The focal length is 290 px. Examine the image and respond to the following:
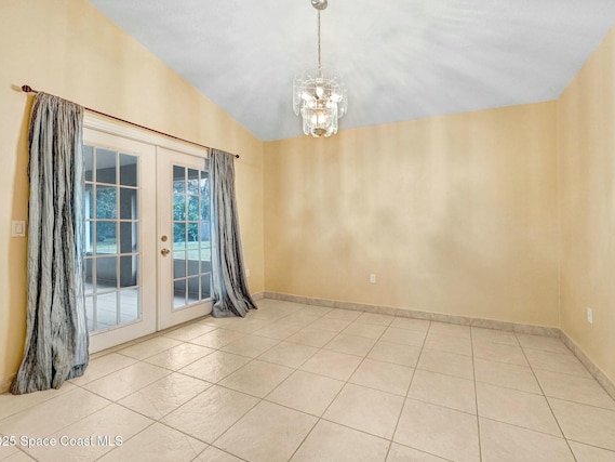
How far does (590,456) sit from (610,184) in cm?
175

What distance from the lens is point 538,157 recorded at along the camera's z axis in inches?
115

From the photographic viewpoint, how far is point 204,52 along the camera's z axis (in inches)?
118

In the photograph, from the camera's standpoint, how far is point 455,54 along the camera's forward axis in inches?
98.8

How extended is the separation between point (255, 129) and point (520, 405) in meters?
4.30

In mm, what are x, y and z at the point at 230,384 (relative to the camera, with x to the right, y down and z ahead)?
(-569, 1158, 2187)

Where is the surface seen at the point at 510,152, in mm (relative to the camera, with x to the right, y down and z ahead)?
(2263, -875, 3046)

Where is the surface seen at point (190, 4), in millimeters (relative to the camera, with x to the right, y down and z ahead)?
(-964, -1887, 2442)

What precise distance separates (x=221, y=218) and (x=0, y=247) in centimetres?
196

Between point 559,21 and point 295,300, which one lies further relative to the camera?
point 295,300

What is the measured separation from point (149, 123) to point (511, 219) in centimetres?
405

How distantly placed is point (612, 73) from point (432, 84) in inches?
54.8

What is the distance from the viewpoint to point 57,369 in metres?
2.23

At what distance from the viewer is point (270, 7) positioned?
235 centimetres

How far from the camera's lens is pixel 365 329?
3.27 m

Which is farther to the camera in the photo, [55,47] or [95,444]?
[55,47]

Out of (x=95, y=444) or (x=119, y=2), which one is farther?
(x=119, y=2)

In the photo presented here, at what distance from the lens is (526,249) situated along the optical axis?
299cm

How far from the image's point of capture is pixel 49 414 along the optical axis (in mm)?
1899

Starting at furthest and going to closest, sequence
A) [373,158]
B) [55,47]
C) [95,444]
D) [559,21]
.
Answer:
[373,158], [55,47], [559,21], [95,444]

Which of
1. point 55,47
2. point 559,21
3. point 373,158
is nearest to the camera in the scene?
point 559,21

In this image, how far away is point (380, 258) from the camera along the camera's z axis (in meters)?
3.78

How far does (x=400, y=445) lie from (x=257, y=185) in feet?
12.6
